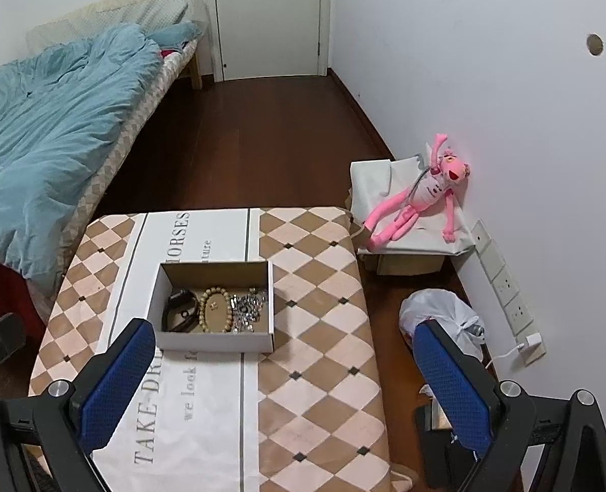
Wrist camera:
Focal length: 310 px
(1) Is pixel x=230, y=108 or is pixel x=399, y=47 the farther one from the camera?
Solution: Pixel x=230, y=108
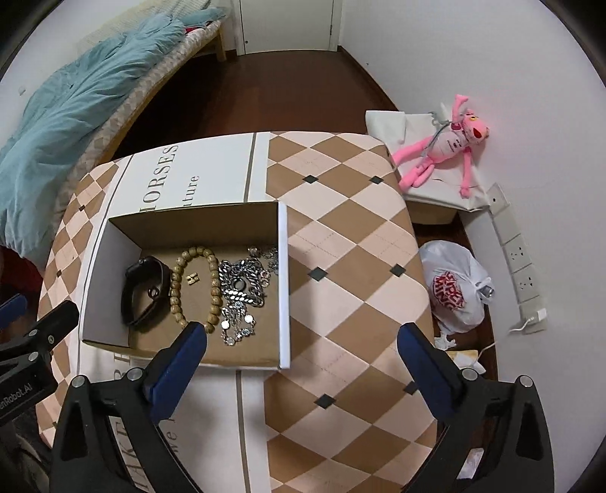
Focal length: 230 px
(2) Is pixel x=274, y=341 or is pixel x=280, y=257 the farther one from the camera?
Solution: Pixel x=274, y=341
